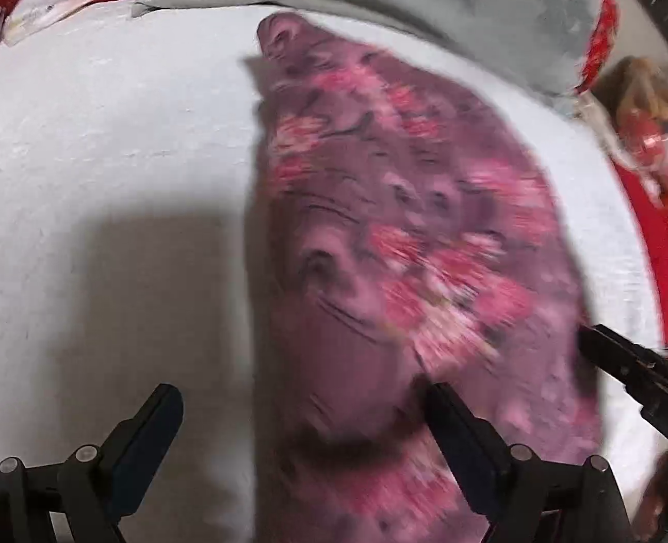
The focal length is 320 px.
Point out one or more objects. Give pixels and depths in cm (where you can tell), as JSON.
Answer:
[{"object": "white sheet", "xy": [61, 192], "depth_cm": 11.4}, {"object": "grey patterned cloth", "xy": [447, 17]}]

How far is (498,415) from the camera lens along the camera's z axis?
10.7 centimetres

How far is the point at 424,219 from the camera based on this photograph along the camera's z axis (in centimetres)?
12.1

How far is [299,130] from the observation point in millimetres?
126

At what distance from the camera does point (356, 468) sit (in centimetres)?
8.7

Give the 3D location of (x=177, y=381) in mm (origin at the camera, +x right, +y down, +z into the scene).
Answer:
(-58, 40, 103)

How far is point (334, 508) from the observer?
82 millimetres

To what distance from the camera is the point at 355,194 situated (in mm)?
112

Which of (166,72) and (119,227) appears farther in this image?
(166,72)

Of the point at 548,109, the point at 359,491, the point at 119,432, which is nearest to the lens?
the point at 119,432

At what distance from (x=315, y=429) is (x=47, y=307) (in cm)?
12.2

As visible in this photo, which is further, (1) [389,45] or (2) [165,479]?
(1) [389,45]

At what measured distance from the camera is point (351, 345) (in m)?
0.10

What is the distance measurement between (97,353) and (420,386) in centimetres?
12.2

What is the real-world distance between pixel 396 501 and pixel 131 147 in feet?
0.66

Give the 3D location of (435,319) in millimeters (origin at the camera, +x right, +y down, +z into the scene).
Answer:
(36, 17, 109)

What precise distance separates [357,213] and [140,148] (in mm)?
120

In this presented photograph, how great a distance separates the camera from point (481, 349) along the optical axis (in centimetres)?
11.3
